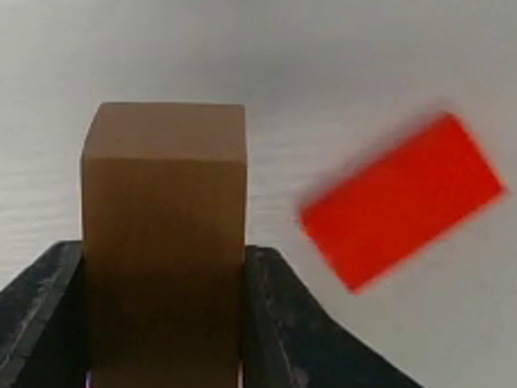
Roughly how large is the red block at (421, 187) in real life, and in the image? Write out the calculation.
Real size ≈ 4.9 cm
Edge pixels: (323, 253), (480, 149)
Size in the image = √((480 − 323)² + (253 − 149)²) = 188 px
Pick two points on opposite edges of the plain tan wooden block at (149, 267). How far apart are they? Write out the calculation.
Real size ≈ 2.3 cm
Edge pixels: (87, 267), (241, 267)
Size in the image = 241 − 87 = 154 px
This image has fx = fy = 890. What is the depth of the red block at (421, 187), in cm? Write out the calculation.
Depth = focal length × real size ÷ size in the image = 890 × 4.9 ÷ 188 = 23.2 cm
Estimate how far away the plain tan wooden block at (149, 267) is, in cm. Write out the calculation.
Depth = focal length × real size ÷ size in the image = 890 × 2.3 ÷ 154 = 13.3 cm
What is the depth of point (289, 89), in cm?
23.6
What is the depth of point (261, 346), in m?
0.10
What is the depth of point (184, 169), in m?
0.13
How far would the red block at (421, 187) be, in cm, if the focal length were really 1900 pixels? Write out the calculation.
Depth = focal length × real size ÷ size in the image = 1900 × 4.9 ÷ 188 = 49.5 cm
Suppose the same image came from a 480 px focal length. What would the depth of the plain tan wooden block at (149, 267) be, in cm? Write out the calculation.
Depth = focal length × real size ÷ size in the image = 480 × 2.3 ÷ 154 = 7.2 cm
